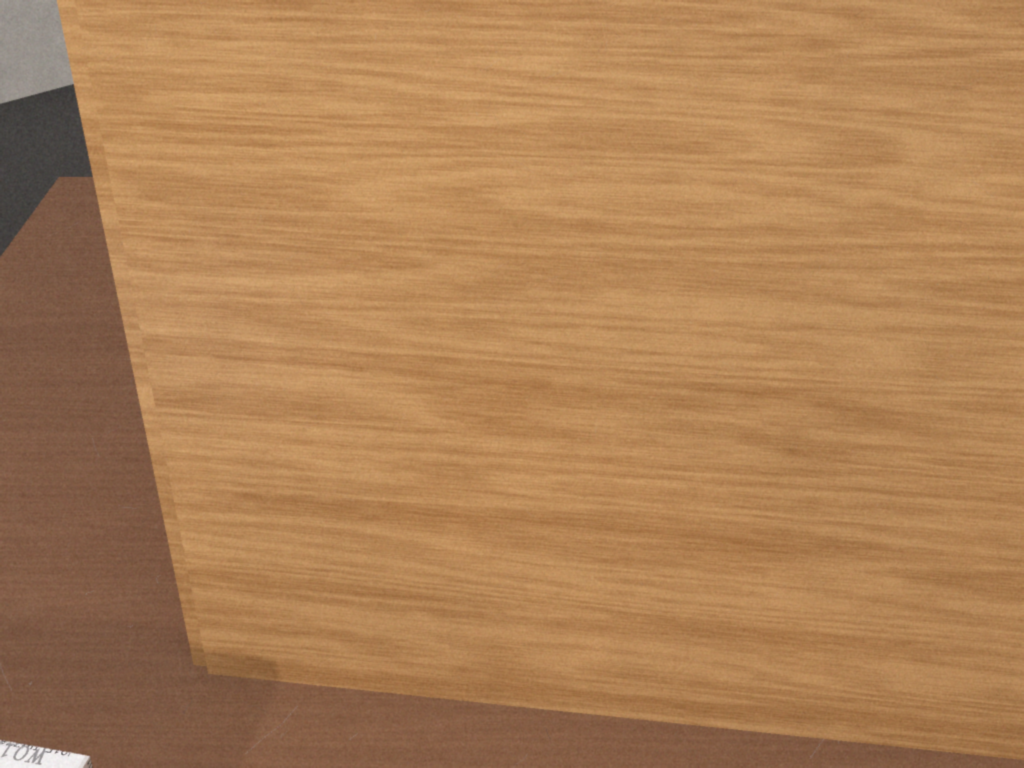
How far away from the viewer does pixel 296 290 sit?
39.0cm

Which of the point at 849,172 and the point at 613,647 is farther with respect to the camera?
the point at 613,647

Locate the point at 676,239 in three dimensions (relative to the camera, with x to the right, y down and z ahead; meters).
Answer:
(0.045, -0.040, 0.362)

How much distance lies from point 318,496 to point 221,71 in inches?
5.70

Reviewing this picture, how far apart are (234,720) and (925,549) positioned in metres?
0.245

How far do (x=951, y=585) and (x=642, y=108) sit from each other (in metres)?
0.184

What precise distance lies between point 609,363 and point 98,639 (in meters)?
0.244

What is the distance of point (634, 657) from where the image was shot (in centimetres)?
45.1

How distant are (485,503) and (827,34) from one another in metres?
0.181

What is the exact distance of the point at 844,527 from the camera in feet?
1.336

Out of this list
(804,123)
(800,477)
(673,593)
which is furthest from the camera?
(673,593)

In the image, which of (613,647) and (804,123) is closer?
(804,123)

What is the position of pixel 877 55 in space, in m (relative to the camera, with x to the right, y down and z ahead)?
(0.090, -0.081, 0.326)

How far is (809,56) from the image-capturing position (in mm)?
328

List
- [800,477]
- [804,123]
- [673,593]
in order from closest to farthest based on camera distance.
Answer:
[804,123] < [800,477] < [673,593]

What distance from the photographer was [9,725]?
0.469m

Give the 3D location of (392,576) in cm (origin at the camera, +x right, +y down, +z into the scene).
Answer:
(-4.1, 6.5, 44.8)

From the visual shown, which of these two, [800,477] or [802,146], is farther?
[800,477]

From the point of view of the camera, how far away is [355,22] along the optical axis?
0.341 m

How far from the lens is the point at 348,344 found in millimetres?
398

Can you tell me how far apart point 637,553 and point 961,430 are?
108mm

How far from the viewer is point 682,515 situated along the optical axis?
41.4cm

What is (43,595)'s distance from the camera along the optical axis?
525 mm
